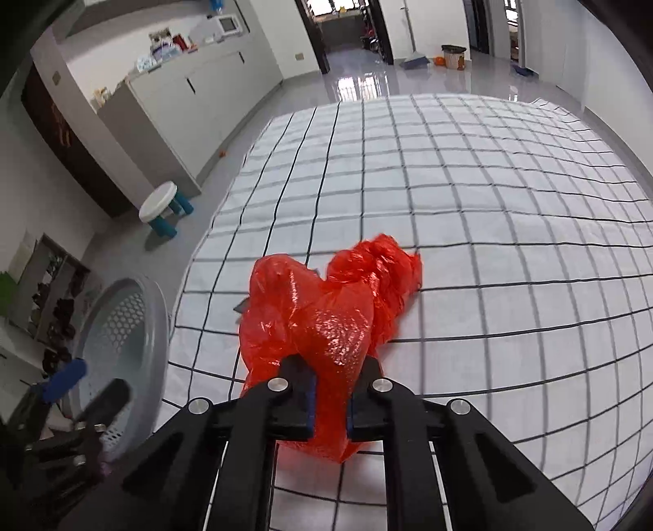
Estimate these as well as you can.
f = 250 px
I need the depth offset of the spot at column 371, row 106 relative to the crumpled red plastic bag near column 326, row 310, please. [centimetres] Depth difference is 26 cm.
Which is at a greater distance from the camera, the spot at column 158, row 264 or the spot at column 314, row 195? the spot at column 158, row 264
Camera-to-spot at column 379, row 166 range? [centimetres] Looks like 26 cm.
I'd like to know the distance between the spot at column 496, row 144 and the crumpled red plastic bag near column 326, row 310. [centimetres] ~33 cm
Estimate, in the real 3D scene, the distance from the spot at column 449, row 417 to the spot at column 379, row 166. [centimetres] My estimate is 27 cm.
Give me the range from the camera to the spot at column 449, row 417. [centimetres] That's 6 cm.
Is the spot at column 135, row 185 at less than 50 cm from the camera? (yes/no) No.
